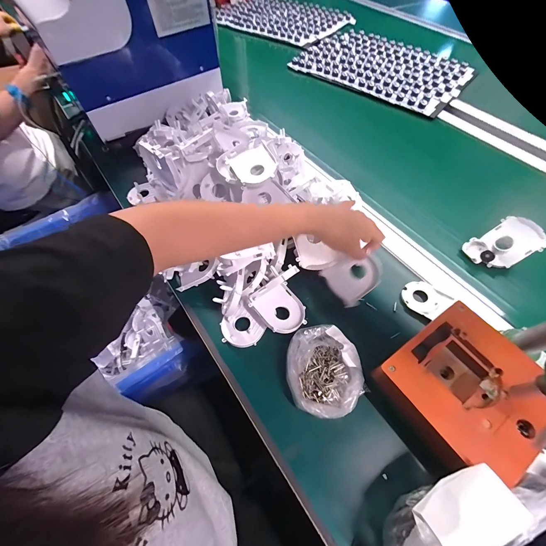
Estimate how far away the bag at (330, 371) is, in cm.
36.7
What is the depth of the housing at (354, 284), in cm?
40.6
